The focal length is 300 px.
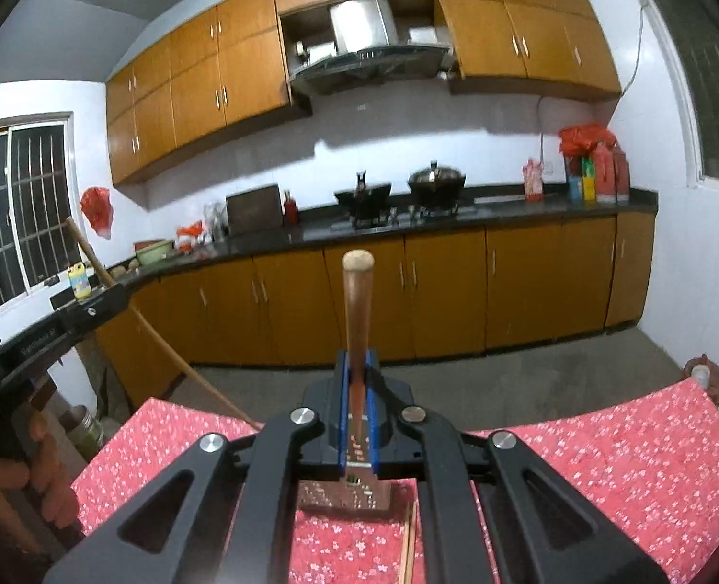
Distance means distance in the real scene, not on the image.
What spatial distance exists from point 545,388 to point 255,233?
6.333 feet

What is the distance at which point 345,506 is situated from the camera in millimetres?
290

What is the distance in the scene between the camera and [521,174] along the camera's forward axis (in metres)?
1.580

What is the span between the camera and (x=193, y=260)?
150.3cm

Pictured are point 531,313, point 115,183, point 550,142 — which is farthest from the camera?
point 115,183

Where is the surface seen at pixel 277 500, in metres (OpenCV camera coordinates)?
(-0.016, 0.042, 0.047)

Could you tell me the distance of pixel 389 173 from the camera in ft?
5.641

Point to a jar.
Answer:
[86, 428]

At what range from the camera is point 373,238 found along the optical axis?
131.7 centimetres

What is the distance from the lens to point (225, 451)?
6.0 cm

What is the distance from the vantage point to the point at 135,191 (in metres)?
1.871

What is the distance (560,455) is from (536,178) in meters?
1.702

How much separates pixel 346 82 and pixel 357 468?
179.9 centimetres

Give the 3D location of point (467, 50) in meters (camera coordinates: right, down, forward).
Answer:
(0.562, -1.240, 1.060)

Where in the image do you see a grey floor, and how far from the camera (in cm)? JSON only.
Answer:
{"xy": [501, 371], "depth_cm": 135.7}

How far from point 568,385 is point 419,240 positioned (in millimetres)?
1030

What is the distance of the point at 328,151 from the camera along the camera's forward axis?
171.9 cm

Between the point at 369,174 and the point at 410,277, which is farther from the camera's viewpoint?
the point at 369,174

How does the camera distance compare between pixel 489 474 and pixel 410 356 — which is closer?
pixel 489 474

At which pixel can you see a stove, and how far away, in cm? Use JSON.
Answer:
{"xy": [393, 215], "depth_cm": 143.0}

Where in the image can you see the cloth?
(597,462)
